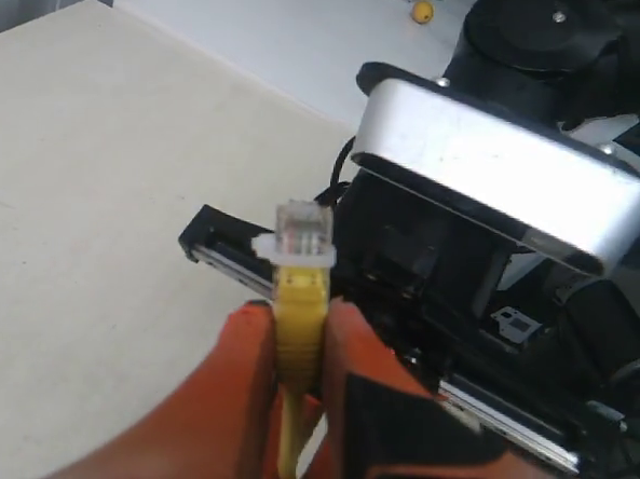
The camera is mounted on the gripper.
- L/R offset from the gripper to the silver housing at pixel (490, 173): 6 cm to the right
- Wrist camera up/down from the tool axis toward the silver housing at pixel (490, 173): up
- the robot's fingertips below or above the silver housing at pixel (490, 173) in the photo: below
